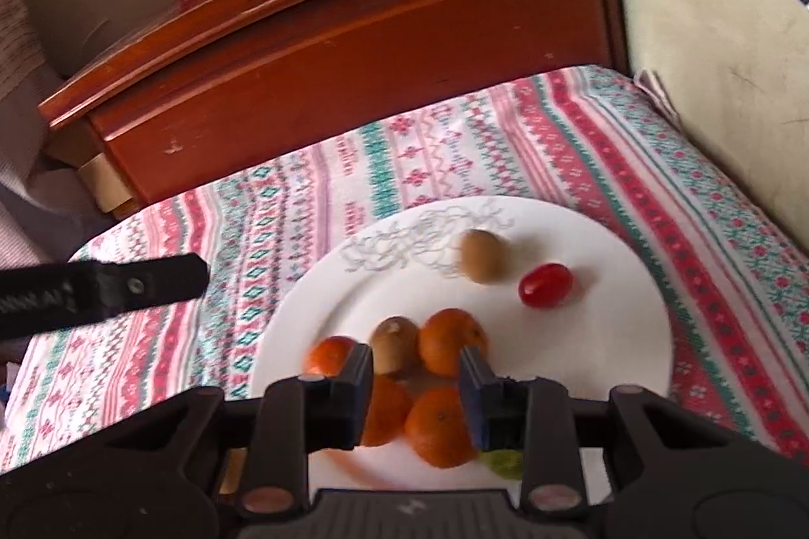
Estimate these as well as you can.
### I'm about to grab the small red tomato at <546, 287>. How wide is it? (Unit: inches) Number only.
1.1

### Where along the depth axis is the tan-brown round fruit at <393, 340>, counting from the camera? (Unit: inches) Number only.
8.8

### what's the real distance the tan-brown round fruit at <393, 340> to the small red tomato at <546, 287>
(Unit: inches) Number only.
3.1

